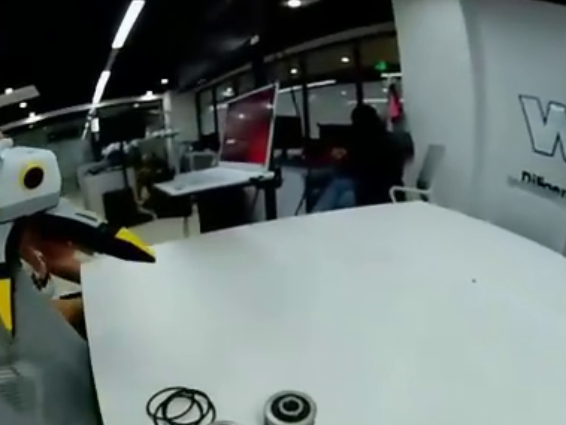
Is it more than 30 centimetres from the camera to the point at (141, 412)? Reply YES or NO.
NO
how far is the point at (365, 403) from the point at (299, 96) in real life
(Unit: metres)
Approximately 4.020 metres.
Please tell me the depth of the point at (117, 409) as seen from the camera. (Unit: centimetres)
The point at (117, 409) sits about 20.5 centimetres away.
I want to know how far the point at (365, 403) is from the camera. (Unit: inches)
About 9.2 inches.
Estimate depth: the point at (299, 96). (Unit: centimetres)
388.7 centimetres or so.
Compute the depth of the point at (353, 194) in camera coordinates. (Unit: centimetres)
The camera is 219.0 centimetres from the point at (353, 194).
